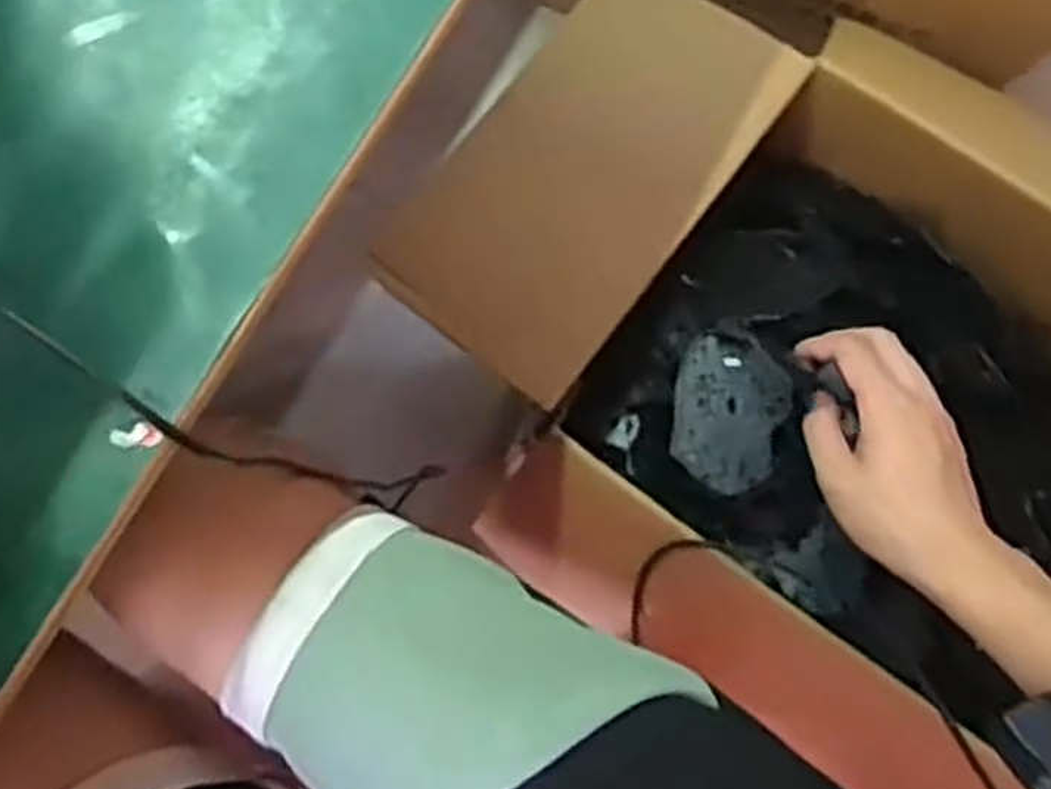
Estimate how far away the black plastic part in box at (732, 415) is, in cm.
73.7
